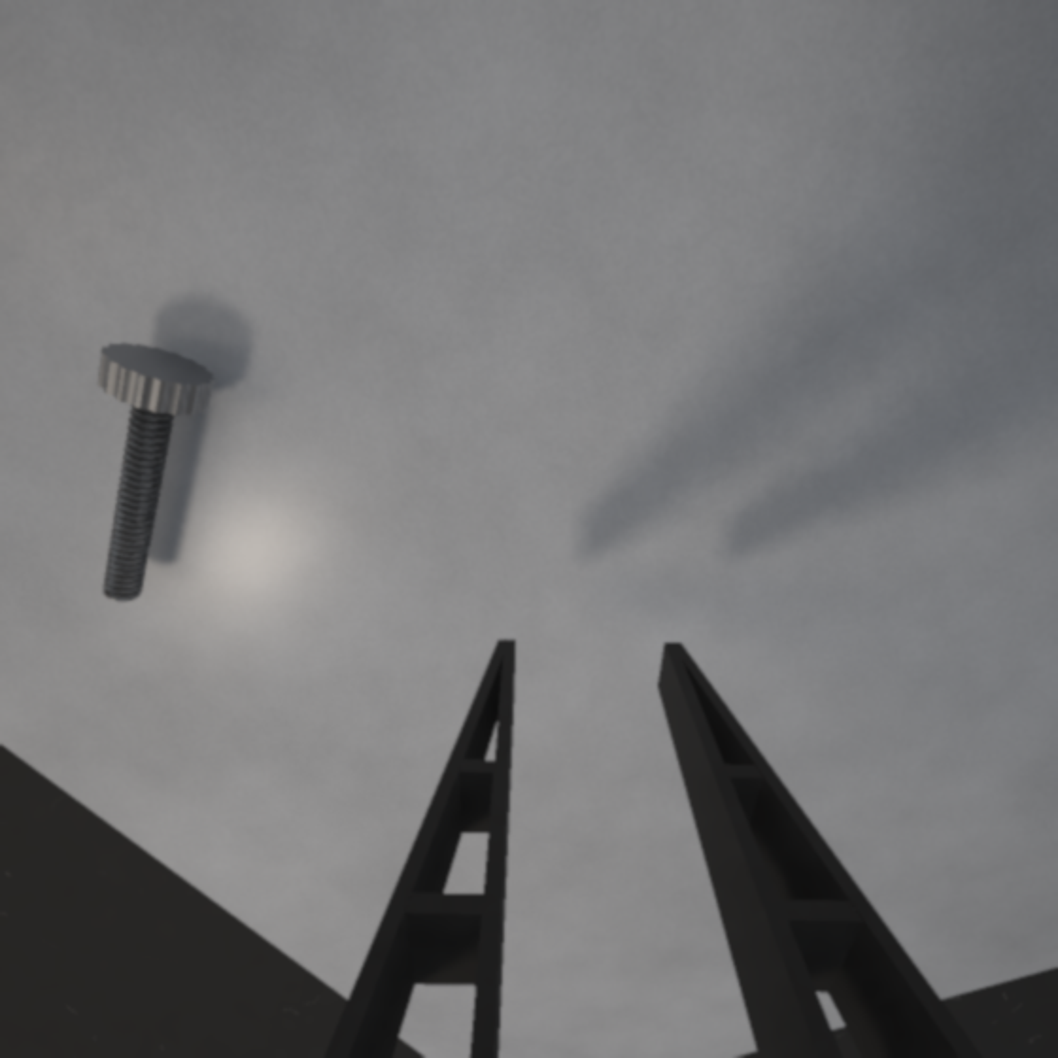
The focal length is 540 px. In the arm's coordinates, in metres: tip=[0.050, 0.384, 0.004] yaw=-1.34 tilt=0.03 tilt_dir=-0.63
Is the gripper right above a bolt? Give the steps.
Bolt: at (146, 448)
Going straight down, the gripper lands at: (575, 590)
Offset right in the image ≈ -0.071 m
Offset up in the image ≈ 0.031 m
Image right, in the arm's axes = (cos(yaw), sin(yaw)) = (cos(-1.34), sin(-1.34)) = (0.229, -0.973)
Image up, in the arm's axes = (-sin(yaw), cos(yaw)) = (0.973, 0.229)
Move = offset right × image right + offset up × image up = -0.071 × (0.229, -0.973) + 0.031 × (0.973, 0.229) = (0.014, 0.076) m
Target = tip + move = (0.050, 0.384) + (0.014, 0.076) = (0.064, 0.460) m
Length of the move = √(0.014² + 0.076²) = 0.077 m
Lined up (within 0.02 m)? 0.077 ≥ 0.02, so no
